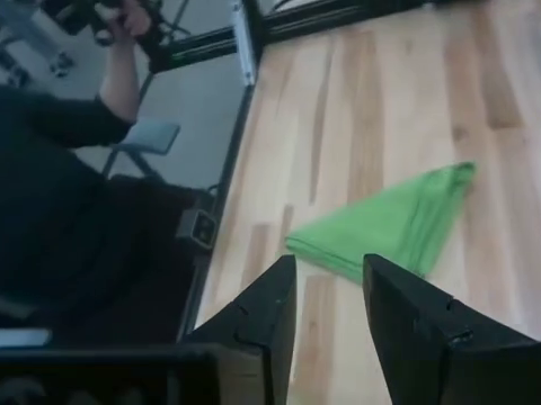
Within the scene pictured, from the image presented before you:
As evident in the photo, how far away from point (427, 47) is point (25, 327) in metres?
0.911

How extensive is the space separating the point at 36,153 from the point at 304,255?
54.1 centimetres

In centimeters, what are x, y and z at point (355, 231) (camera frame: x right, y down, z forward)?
(9.9, 3.3, 41.9)

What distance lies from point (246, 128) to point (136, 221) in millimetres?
340

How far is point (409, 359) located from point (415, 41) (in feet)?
2.038

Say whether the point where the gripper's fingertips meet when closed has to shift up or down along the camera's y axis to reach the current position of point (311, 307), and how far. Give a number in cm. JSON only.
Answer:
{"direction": "down", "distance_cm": 10.3}

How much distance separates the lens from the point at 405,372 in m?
0.074

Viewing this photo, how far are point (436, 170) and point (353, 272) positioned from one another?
0.501 feet

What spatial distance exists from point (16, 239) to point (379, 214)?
1.947 ft

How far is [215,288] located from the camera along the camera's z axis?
0.488m

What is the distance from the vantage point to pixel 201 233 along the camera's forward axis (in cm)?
49.5

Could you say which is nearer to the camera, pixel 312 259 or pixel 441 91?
pixel 312 259

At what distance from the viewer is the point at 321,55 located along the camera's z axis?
0.653 m

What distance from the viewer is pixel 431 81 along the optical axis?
52.0 cm

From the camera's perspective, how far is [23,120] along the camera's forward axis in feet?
2.250

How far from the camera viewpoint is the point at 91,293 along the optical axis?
712mm

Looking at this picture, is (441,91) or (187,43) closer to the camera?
(441,91)

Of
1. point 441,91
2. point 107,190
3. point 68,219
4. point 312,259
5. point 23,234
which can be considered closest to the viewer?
point 312,259

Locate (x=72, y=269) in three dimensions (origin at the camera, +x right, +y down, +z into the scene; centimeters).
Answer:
(-36.9, 12.6, 70.5)

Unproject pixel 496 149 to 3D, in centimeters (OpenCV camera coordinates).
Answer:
(27.5, -6.5, 42.5)

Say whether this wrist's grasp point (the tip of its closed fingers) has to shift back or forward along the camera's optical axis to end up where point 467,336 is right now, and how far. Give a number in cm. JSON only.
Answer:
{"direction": "back", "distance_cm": 5.1}

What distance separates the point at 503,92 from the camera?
46.1 cm

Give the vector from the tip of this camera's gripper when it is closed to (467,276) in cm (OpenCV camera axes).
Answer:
(18.8, 5.8, 26.0)

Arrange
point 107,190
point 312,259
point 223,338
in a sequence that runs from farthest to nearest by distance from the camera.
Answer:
point 107,190 > point 312,259 > point 223,338

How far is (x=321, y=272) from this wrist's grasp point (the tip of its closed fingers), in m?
0.339

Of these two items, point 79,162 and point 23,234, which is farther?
point 79,162

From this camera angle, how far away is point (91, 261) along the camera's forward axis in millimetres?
728
